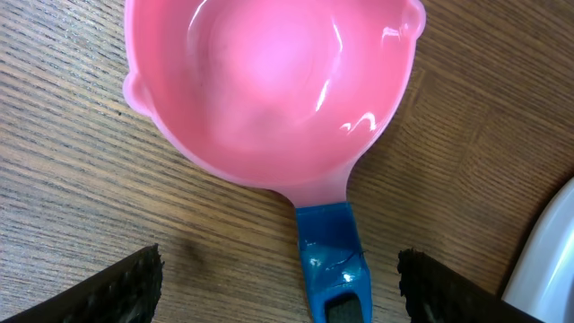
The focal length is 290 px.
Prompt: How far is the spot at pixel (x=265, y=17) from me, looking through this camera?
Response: It's 10.2 centimeters away.

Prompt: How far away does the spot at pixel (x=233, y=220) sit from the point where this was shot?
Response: Estimated at 11.3 centimeters.

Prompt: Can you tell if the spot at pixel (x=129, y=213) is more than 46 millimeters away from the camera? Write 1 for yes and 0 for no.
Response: 1

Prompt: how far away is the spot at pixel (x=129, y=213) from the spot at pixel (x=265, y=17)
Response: About 8.6 centimeters apart.

